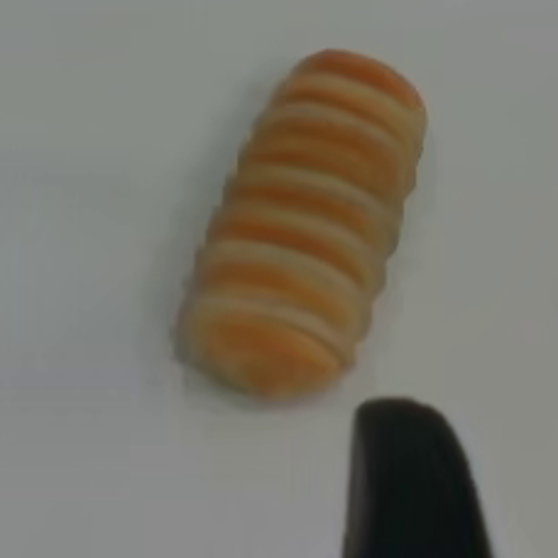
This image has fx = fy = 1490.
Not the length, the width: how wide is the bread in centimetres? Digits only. 6.3
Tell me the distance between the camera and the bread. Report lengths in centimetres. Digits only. 51.9
